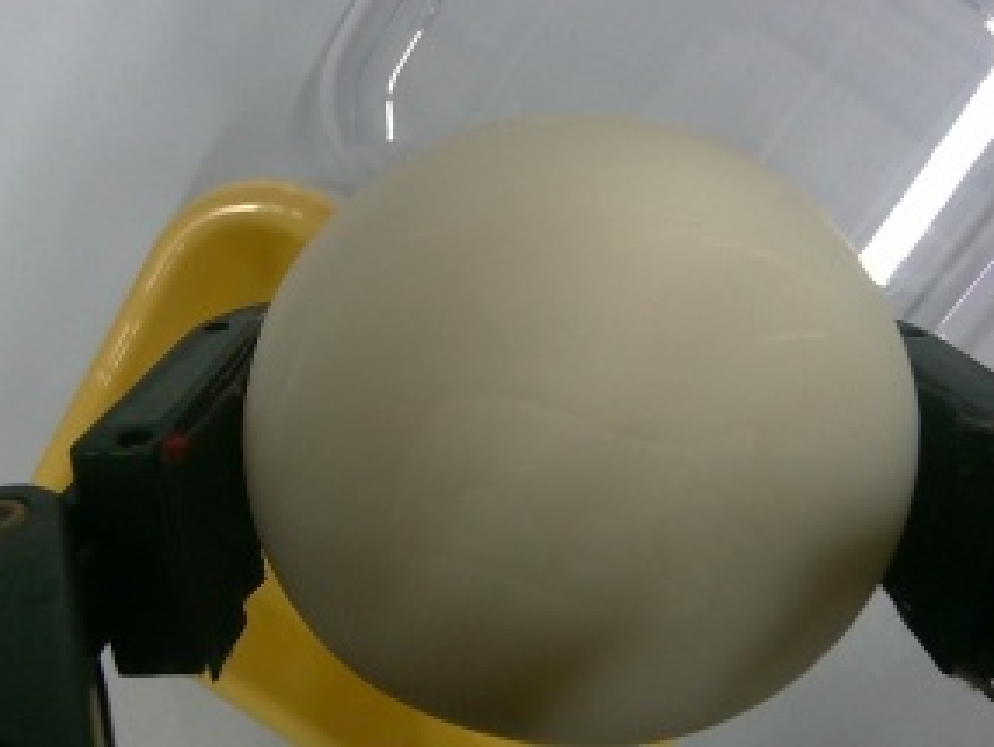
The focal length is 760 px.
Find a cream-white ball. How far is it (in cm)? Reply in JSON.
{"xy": [582, 432], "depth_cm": 6.8}
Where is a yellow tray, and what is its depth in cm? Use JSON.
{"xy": [231, 244], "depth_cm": 13.5}
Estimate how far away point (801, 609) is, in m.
0.075
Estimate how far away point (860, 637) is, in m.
0.171
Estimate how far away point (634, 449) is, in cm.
6.8
